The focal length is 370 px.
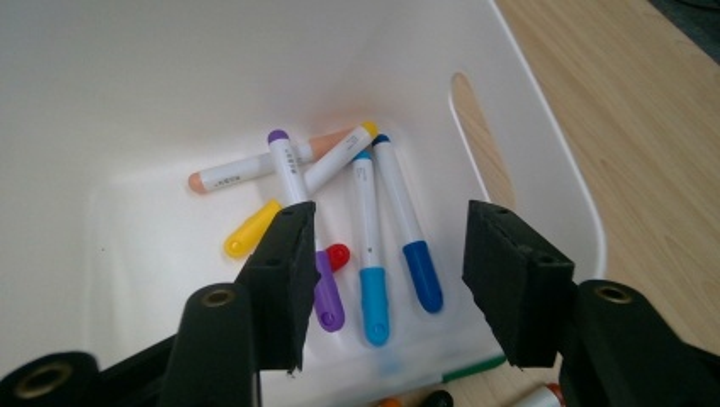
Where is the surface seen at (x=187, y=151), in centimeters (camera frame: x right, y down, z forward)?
(-12.2, -3.7, 26.2)

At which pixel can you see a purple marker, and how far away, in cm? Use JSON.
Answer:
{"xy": [292, 170], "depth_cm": 25.1}

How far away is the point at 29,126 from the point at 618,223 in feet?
1.305

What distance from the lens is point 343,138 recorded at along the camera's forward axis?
0.896 ft

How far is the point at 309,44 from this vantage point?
215mm

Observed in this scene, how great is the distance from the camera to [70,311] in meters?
0.219

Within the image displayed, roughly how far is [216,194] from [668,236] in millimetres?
344

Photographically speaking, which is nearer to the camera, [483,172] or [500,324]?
[500,324]

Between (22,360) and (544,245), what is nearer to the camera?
(544,245)

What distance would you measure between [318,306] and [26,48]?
198 millimetres

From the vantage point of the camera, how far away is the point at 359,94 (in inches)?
10.16

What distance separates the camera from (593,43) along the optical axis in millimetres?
352

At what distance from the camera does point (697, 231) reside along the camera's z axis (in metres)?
0.288

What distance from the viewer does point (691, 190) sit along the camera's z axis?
300 millimetres

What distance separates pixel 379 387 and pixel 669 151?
31.1cm

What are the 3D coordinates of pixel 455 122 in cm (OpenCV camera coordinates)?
(5.3, -4.5, 20.4)

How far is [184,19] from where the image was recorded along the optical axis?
0.602 ft
